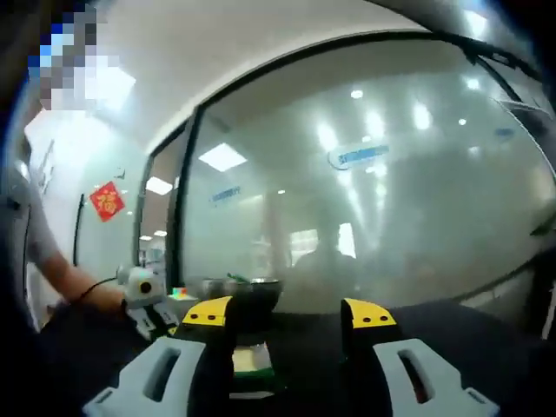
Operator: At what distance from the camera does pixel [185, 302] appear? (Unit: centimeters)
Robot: 62.1
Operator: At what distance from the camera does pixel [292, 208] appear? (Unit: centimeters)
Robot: 69.0
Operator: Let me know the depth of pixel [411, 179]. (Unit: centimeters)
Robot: 51.6
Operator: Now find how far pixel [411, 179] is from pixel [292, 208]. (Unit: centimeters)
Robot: 45.1
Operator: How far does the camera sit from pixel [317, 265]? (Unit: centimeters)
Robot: 59.5
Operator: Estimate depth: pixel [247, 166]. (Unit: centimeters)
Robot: 85.7
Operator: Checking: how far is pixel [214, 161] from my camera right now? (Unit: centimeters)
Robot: 100.4
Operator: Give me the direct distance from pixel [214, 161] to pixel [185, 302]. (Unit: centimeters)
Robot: 78.5
